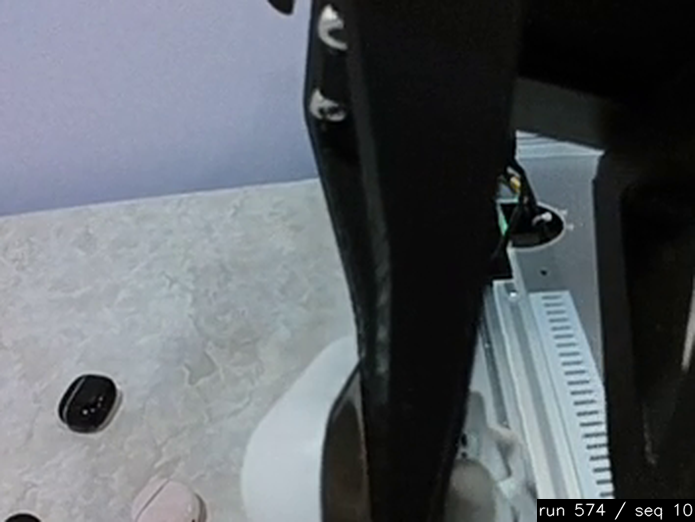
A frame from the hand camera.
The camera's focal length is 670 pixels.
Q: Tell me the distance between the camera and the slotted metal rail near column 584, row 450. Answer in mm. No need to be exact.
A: It's roughly 441 millimetres from the lens.
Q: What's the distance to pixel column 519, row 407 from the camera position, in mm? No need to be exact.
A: The camera is 486 millimetres from pixel column 519, row 407.
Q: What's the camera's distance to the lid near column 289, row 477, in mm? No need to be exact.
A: Roughly 72 millimetres from the viewpoint.
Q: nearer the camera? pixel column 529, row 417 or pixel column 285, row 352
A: Pixel column 529, row 417 is closer to the camera.
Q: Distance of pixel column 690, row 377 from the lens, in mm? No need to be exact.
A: Around 68 millimetres.
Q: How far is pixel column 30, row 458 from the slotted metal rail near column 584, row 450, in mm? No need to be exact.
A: 442 millimetres
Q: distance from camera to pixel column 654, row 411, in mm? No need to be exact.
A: It's roughly 81 millimetres from the lens.
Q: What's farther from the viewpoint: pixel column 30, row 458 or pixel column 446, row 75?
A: Pixel column 30, row 458, by depth.
